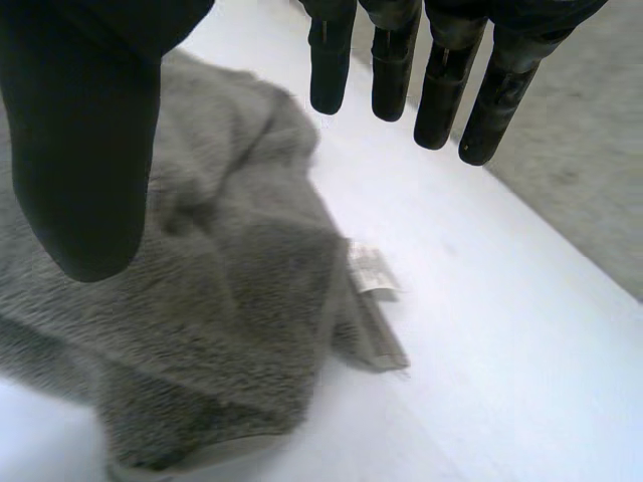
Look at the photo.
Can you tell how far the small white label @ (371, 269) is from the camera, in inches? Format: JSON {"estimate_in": 13.1}
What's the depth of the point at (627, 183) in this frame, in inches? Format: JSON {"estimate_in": 22.6}
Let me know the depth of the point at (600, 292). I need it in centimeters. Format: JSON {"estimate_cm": 54.9}
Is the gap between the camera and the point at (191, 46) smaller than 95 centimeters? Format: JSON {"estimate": true}
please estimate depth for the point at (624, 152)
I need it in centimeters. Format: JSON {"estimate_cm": 56.8}
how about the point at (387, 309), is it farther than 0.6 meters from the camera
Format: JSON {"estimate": false}
